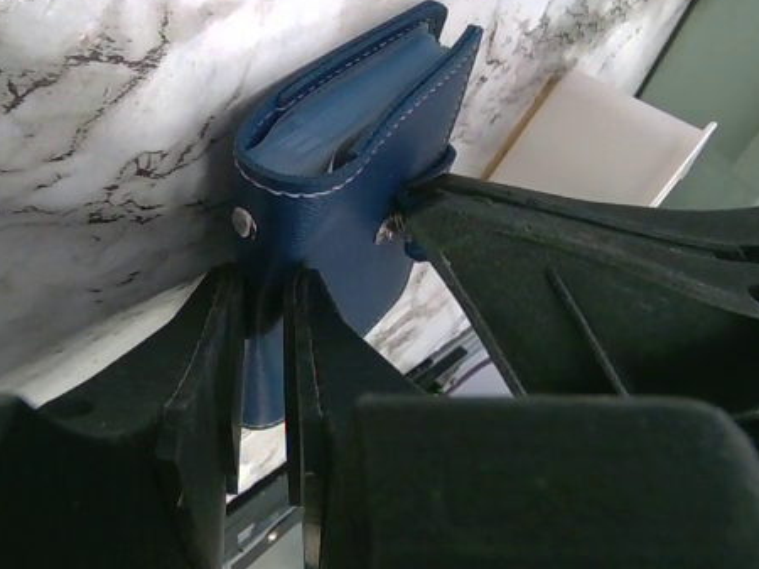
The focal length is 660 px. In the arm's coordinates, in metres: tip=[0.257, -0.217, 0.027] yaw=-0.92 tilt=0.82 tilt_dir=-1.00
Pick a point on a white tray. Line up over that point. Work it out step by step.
White tray: at (604, 142)
Going straight down, the gripper lands at: (267, 282)
Offset right in the image ≈ 0.166 m
Offset up in the image ≈ -0.070 m, after correcting for the viewing angle (in raw pixels, the point is above the landing spot)
Image right, in the arm's axes = (cos(yaw), sin(yaw)) = (cos(-0.92), sin(-0.92)) = (0.606, -0.796)
Image up, in the arm's axes = (-sin(yaw), cos(yaw)) = (0.796, 0.606)
Move = offset right × image right + offset up × image up = 0.166 × (0.606, -0.796) + (-0.070) × (0.796, 0.606) = (0.045, -0.175) m
New position = tip + move = (0.257, -0.217) + (0.045, -0.175) = (0.302, -0.392) m
Length of the move = √(0.045² + (-0.175)²) = 0.181 m
Lined up before moving (within 0.02 m)? 0.181 ≥ 0.02, so no
